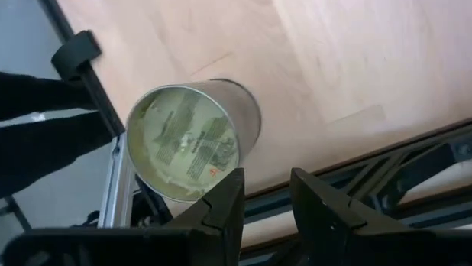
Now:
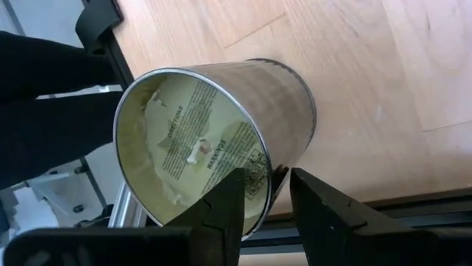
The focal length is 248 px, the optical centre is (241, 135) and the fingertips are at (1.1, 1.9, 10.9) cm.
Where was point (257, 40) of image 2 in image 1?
[214, 69]
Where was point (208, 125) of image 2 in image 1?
[192, 123]
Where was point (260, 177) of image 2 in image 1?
[230, 153]
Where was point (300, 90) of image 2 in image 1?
[248, 101]
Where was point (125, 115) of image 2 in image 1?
[133, 118]
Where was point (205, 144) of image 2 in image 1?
[190, 135]
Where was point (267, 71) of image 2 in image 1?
[229, 86]
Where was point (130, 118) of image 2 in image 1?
[136, 122]
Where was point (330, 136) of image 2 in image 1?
[271, 131]
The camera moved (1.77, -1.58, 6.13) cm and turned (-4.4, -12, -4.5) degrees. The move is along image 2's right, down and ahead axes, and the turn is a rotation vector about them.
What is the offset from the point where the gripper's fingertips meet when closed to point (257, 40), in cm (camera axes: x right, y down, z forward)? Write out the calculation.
Same point in image 1: (214, 69)
Lens distortion: small
With the camera's turn undone = (214, 69) rotated by (4.4, 12, 4.5) degrees = (272, 48)
Parallax in x = 272 − 257 = 15 px
Pixels from centre = 272 − 241 = 31 px
Depth = (focal length × move right − pixels from centre × move ahead) ÷ parallax = (248 × 1.77 − 31 × 6.13) ÷ 15 = (438.96 − 190.03) ÷ 15 = 248.93 ÷ 15 = 16.6 cm
Right of the camera = (x − centre x) × depth ÷ focal length = (257 − 241) × 16.6 ÷ 248 = 1.1 cm
Down from the camera = (y − centre y) × depth ÷ focal length = (40 − 135) × 16.6 ÷ 248 = -6.4 cm
Offset = (right, down, depth) − fingertips = (1.1, -6.4, 16.6) − (1.1, 1.9, 10.9) = (0.0, -8.3, 5.7) cm
Between the fingers? no
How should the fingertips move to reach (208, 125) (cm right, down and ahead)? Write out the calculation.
Same point in image 1: (192, 123)
Lens distortion: small
With the camera's turn undone = (192, 123) rotated by (4.4, 12, 4.5) degrees = (246, 102)
Parallax in x = 246 − 208 = 38 px
Pixels from centre = 246 − 241 = 5 px
Depth = (focal length × move right − pixels from centre × move ahead) ÷ parallax = (248 × 1.77 − 5 × 6.13) ÷ 38 = (438.96 − 30.65) ÷ 38 = 408.31 ÷ 38 = 10.7 cm
Right of the camera = (x − centre x) × depth ÷ focal length = (208 − 241) × 10.7 ÷ 248 = -1.4 cm
Down from the camera = (y − centre y) × depth ÷ focal length = (125 − 135) × 10.7 ÷ 248 = -0.4 cm
Offset = (right, down, depth) − fingertips = (-1.4, -0.4, 10.7) − (1.1, 1.9, 10.9) = (-2.5, -2.3, -0.2) cm
Between the fingers? no
